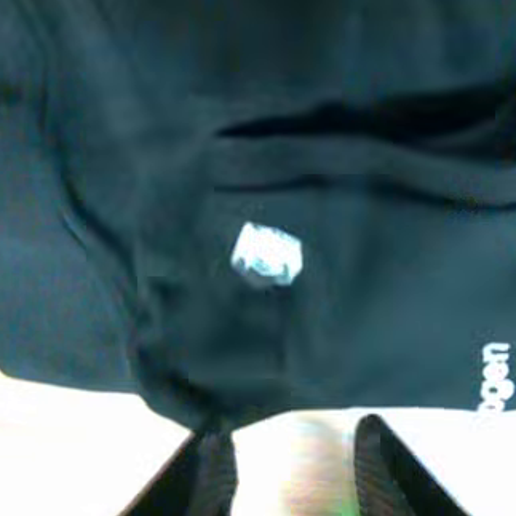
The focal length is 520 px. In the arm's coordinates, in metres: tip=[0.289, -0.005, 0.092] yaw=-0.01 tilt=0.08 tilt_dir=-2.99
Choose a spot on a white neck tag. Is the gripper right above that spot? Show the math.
White neck tag: pixel (265, 256)
Going straight down, the gripper lands at: (315, 226)
Error right in the picture ≈ -0.018 m
Error up in the picture ≈ -0.013 m
Picture right, in the arm's axes = (cos(yaw), sin(yaw)) = (cos(-0.01), sin(-0.01)) = (1.000, -0.010)
Picture up, in the arm's axes = (-sin(yaw), cos(yaw)) = (0.010, 1.000)
Move = error right × picture right + error up × picture up = -0.018 × (1.000, -0.010) + (-0.013) × (0.010, 1.000) = (-0.018, -0.013) m
New position = tip + move = (0.289, -0.005) + (-0.018, -0.013) = (0.271, -0.018) m
Length of the move = √((-0.018)² + (-0.013)²) = 0.022 m
Lined up (within 0.02 m)? 0.022 ≥ 0.02, so no
